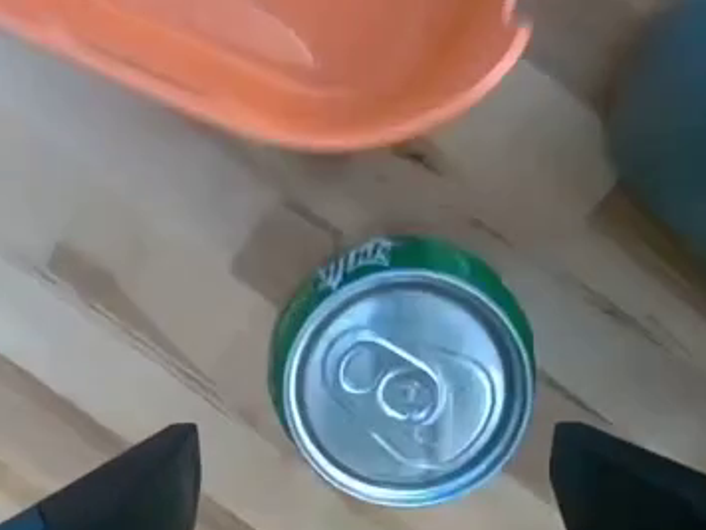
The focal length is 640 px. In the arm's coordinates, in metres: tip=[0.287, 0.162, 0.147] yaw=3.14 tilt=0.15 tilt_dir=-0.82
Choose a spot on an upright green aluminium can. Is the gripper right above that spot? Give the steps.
Upright green aluminium can: pixel (405, 386)
Going straight down, the gripper lands at: (388, 386)
Error right in the picture ≈ 0.004 m
Error up in the picture ≈ 0.000 m
Picture right, in the arm's axes = (cos(yaw), sin(yaw)) = (cos(3.14), sin(3.14)) = (-1.000, 0.002)
Picture up, in the arm's axes = (-sin(yaw), cos(yaw)) = (-0.002, -1.000)
Move = error right × picture right + error up × picture up = 0.004 × (-1.000, 0.002) + 0.000 × (-0.002, -1.000) = (-0.004, 0.000) m
New position = tip + move = (0.287, 0.162) + (-0.004, 0.000) = (0.283, 0.162) m
Length of the move = √((-0.004)² + 0.000²) = 0.004 m
Lined up (within 0.02 m)? 0.004 < 0.02, so yes
